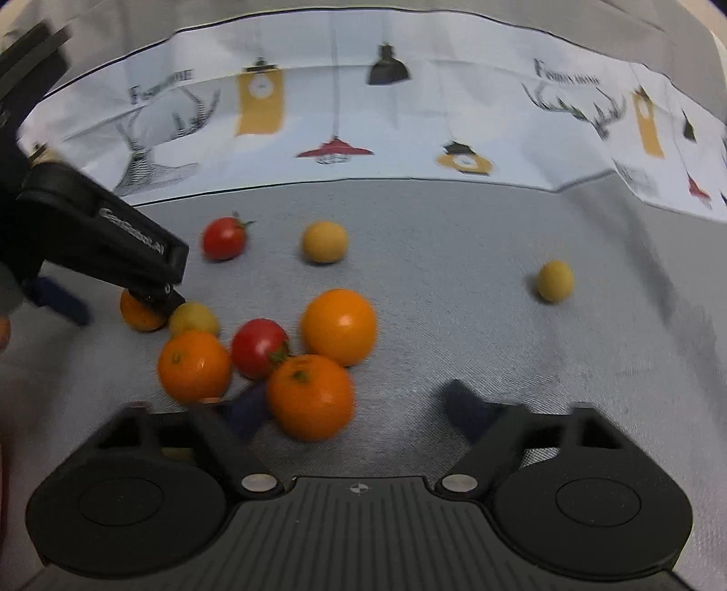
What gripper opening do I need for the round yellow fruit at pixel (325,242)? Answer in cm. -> 3cm.
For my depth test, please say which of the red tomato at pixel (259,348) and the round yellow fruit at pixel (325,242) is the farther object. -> The round yellow fruit.
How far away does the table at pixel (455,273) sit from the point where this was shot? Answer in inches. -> 8in.
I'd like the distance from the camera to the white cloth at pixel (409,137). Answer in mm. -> 353mm.
